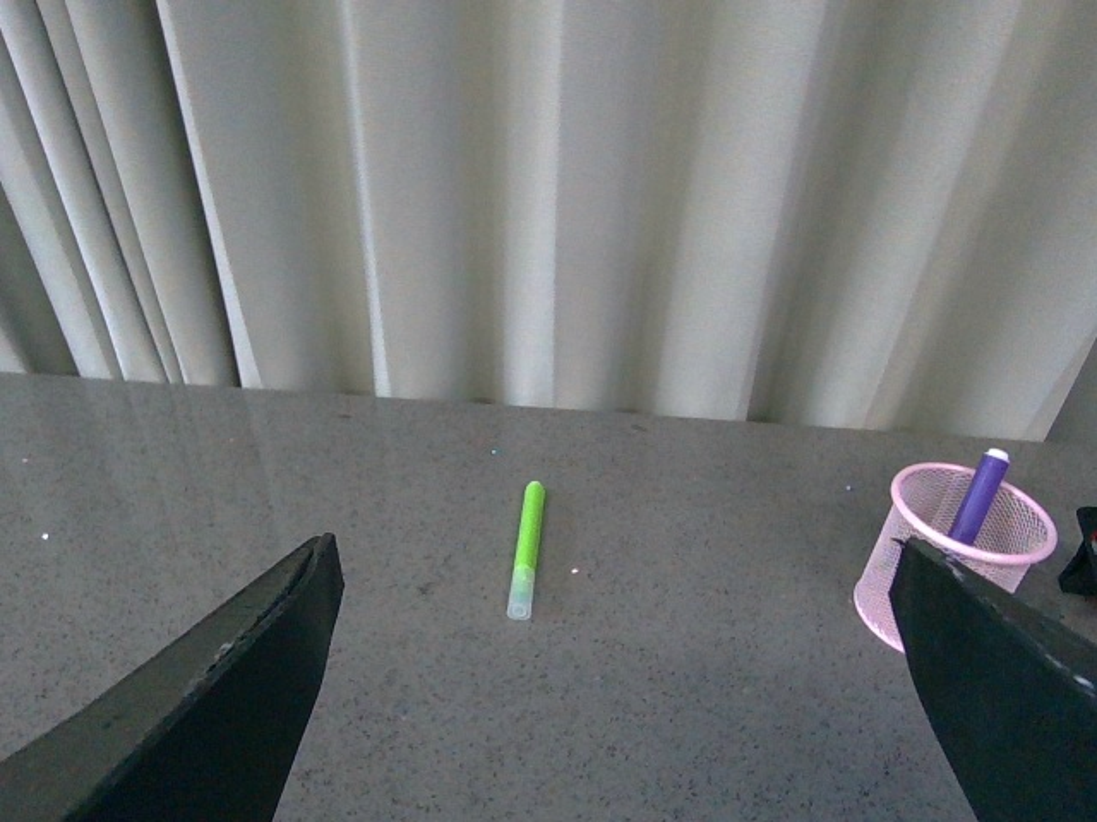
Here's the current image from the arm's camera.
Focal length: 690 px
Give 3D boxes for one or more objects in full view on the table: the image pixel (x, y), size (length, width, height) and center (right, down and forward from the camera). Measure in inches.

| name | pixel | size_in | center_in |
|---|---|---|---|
| green marker | [520, 600] | [4.9, 0.6, 0.6] | [-0.6, 3.9, 19.4] |

